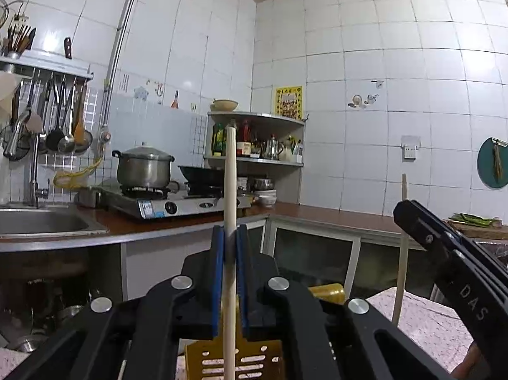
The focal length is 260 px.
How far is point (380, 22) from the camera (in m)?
1.533
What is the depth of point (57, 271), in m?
0.646
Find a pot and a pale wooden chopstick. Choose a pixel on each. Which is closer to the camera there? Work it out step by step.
Pot: at (143, 167), depth: about 104.6 cm
Pale wooden chopstick: at (229, 188), depth: about 13.9 cm
Compare the depths: 13.9 < 104.6
Closer to the camera: pale wooden chopstick
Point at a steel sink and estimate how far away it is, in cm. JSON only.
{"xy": [29, 223], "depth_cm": 67.8}
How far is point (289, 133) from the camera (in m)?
2.013
